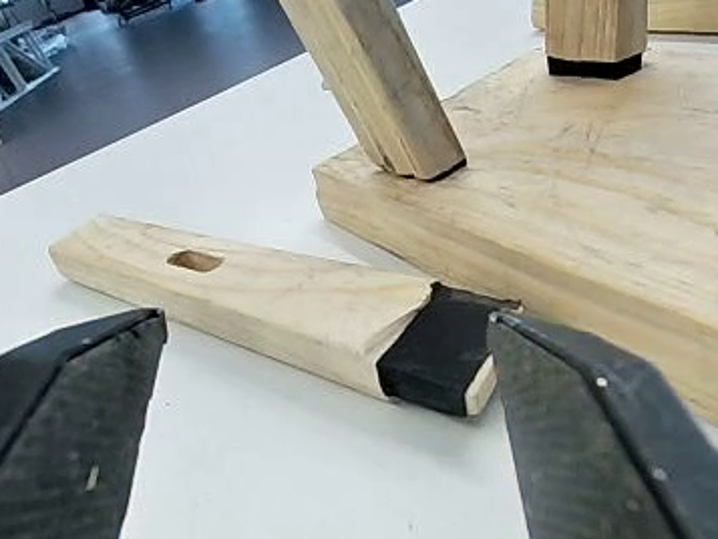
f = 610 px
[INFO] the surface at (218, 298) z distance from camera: 0.202 m
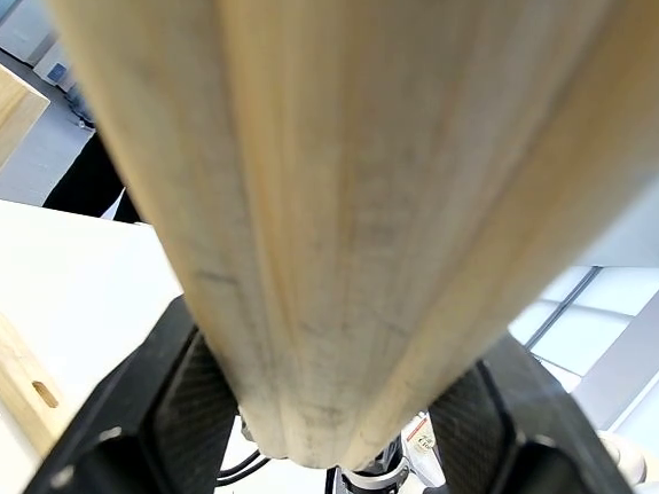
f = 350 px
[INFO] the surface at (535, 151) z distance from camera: 0.033 m
